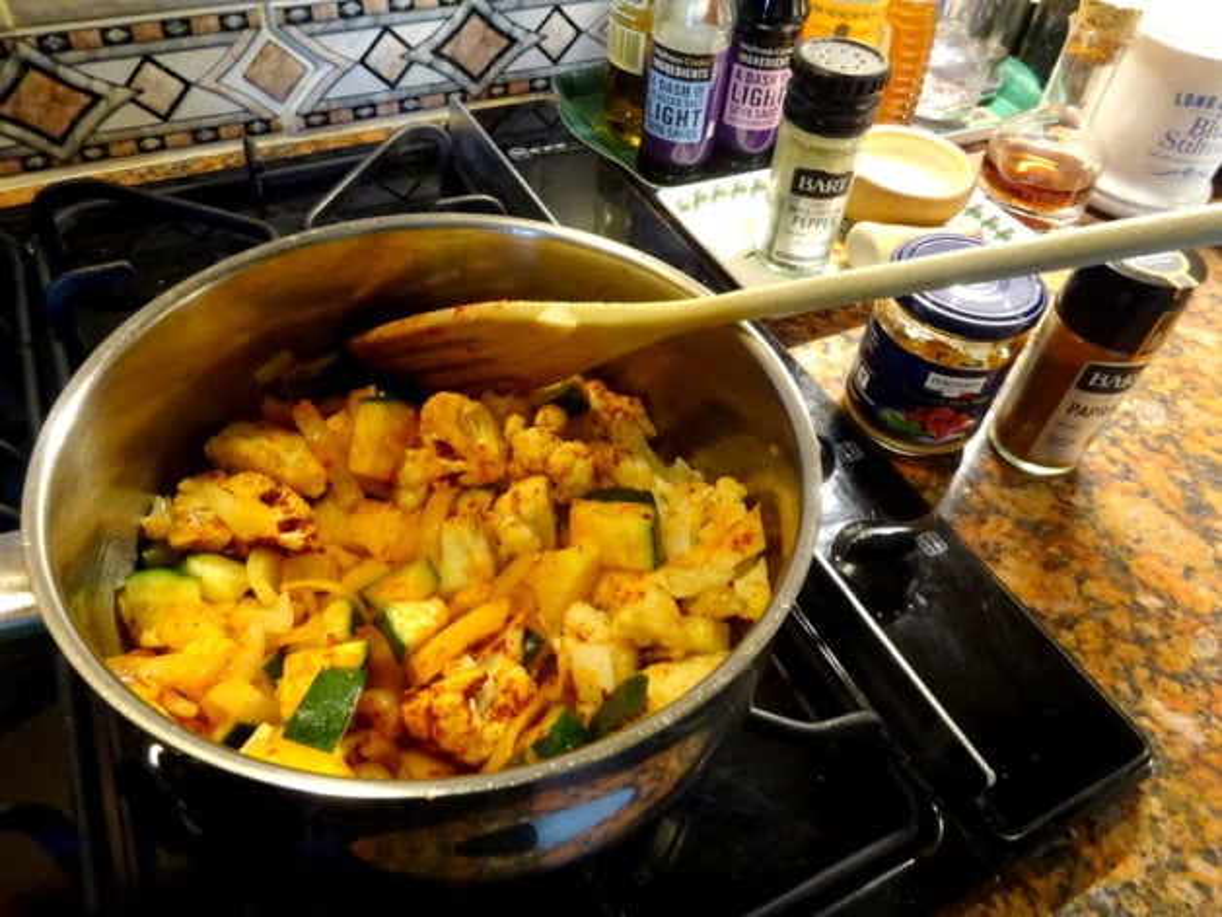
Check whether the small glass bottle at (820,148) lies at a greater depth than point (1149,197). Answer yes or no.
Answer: No.
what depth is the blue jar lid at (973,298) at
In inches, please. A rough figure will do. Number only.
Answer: 20
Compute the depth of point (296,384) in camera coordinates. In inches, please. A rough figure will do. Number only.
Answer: 21
